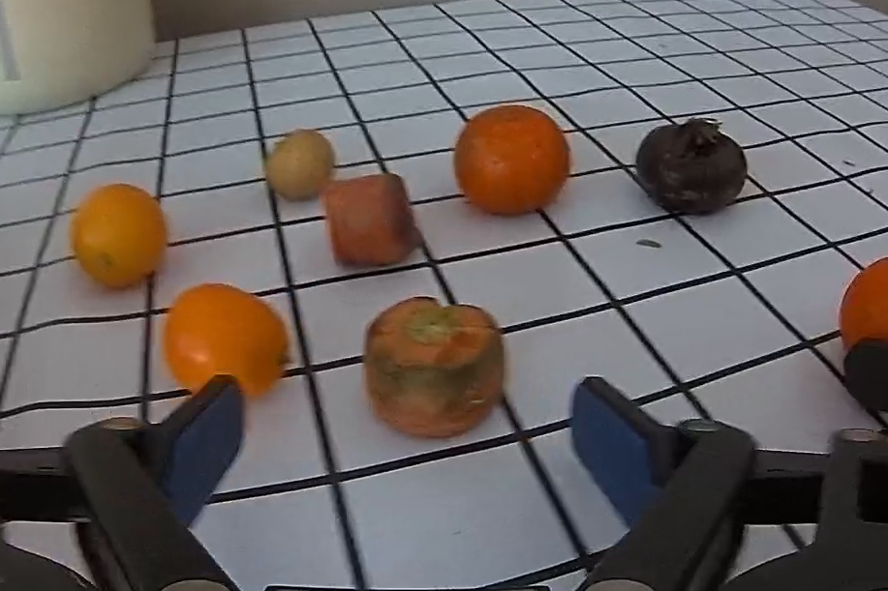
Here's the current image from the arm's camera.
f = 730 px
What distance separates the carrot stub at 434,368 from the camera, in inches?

Depth: 6.6 in.

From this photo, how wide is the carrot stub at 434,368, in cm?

My estimate is 3.4 cm.

